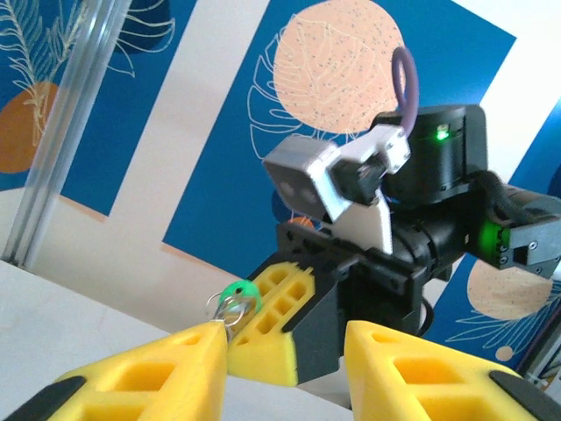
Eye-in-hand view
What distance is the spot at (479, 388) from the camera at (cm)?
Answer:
5.9 centimetres.
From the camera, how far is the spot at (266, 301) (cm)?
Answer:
18.5 centimetres.
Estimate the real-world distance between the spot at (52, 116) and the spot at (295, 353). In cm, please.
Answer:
62.2 centimetres.
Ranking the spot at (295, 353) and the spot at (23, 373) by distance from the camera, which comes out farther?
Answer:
The spot at (23, 373).
